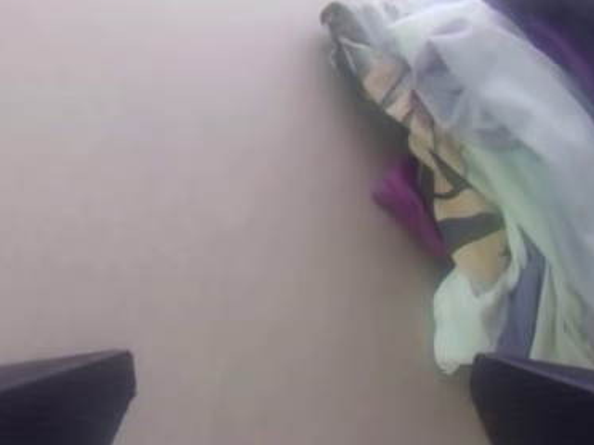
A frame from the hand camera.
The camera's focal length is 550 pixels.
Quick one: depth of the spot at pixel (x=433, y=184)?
307 millimeters.

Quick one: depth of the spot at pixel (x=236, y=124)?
294 millimeters.

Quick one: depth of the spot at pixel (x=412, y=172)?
317 millimeters.

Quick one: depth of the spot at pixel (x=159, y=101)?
277 millimeters.

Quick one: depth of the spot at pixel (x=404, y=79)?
310 millimeters.

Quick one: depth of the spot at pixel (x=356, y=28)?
325 millimeters.

